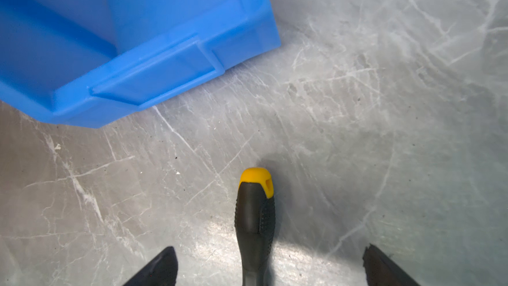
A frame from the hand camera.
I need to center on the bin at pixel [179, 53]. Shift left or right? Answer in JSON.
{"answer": "left"}
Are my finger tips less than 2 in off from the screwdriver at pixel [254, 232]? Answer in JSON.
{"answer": true}
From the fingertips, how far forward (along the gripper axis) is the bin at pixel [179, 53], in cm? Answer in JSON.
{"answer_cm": 5.7}
